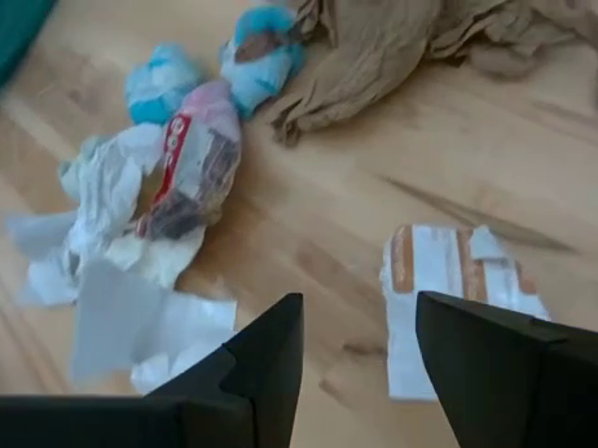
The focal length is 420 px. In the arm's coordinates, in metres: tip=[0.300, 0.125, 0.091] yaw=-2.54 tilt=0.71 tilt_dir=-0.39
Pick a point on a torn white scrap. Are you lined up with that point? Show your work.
Torn white scrap: at (453, 277)
Where the gripper would land if lowered straight down: (431, 316)
Gap right in the image: about 0.013 m
Gap up in the image: about 0.015 m
Image right, in the arm's axes = (cos(yaw), sin(yaw)) = (cos(-2.54), sin(-2.54)) = (-0.824, -0.566)
Image up, in the arm's axes = (-sin(yaw), cos(yaw)) = (0.566, -0.824)
Move = gap right * image right + gap up * image up = 0.013 * (-0.824, -0.566) + 0.015 * (0.566, -0.824) = (-0.002, -0.020) m
Target = tip + move = (0.300, 0.125) + (-0.002, -0.020) = (0.298, 0.105) m
Length of the move = sqrt((-0.002)^2 + (-0.020)^2) = 0.02010 m
Lined up (within 0.02 m)? 0.02010 >= 0.02, so no
